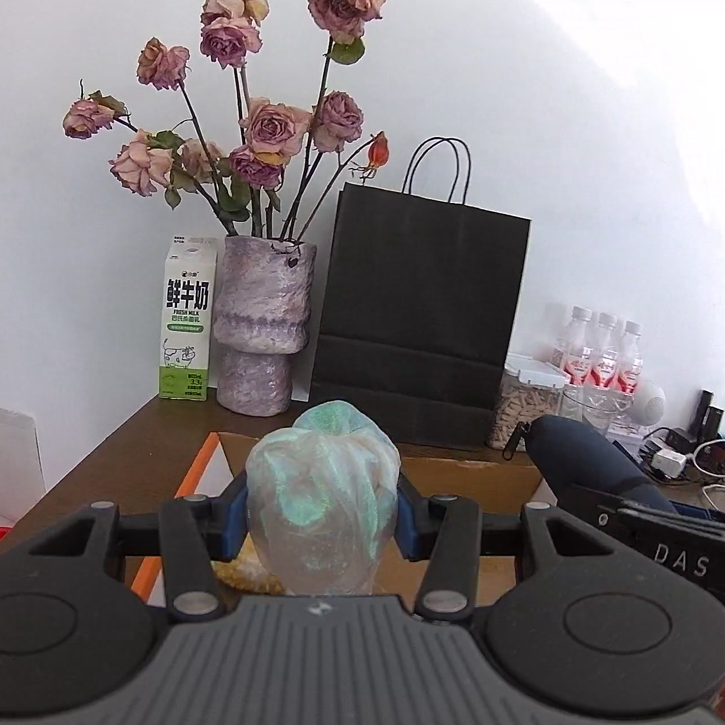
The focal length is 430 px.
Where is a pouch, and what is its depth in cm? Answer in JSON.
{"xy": [586, 454], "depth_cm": 17.9}
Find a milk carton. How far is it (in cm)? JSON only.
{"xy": [186, 323], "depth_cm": 56.8}
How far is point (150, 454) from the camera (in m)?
0.445
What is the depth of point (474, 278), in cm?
51.2
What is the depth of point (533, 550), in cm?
7.5
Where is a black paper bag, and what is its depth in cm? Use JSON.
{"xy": [419, 313], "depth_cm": 53.3}
